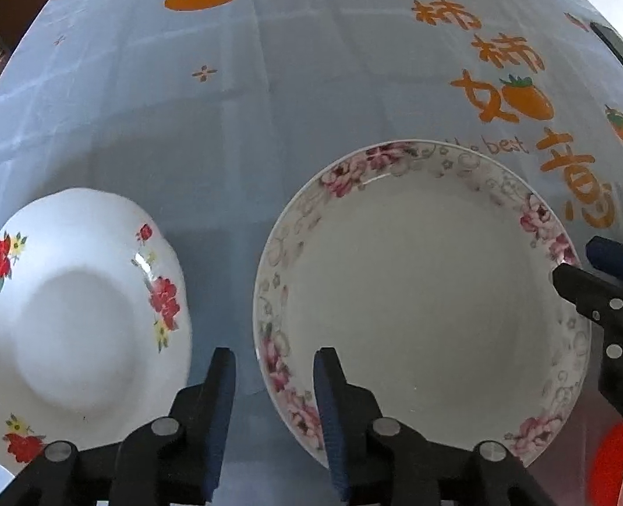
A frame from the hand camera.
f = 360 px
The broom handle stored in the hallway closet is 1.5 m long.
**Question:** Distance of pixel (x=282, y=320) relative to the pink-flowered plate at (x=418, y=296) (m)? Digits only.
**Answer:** 0.071

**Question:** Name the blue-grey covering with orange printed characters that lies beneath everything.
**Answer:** a tablecloth

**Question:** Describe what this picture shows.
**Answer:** Two white floral dishes sit on a blue-grey tablecloth printed with orange characters and fruit, with black gripper jaws reaching in from the bottom and right edges.

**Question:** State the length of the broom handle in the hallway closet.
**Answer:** 1.5 m

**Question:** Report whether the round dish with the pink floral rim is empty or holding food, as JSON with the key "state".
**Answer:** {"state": "empty"}

